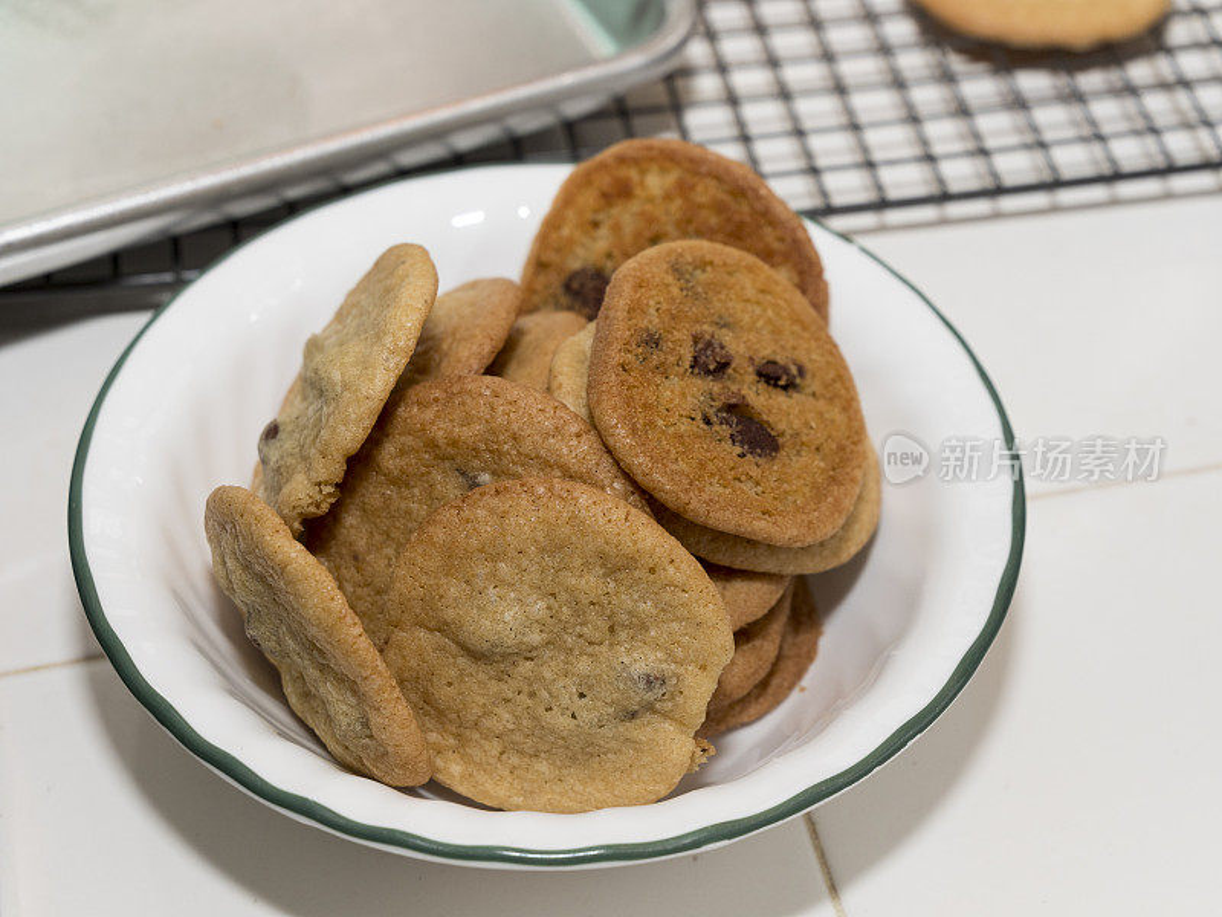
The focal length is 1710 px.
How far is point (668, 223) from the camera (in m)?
0.417
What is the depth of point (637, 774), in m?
0.340
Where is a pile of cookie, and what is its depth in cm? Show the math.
Pixel: (558, 494)
Edges: (320, 737), (810, 242)
Size in pixels = √((810 - 320)² + (737 - 242)²) = 697 px
Actual size ≈ 14.3 cm
Depth = focal length × actual size / size in pixels = 1710 × 14.3 / 697 = 35.1 cm
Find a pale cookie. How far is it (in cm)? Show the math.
Pixel: (556, 647)
Edges: (428, 518), (682, 775)
Size in pixels = √((682 - 428)² + (775 - 518)²) = 361 px
Actual size ≈ 7.2 cm
Depth = focal length × actual size / size in pixels = 1710 × 7.2 / 361 = 34.1 cm
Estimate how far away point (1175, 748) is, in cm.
41.9
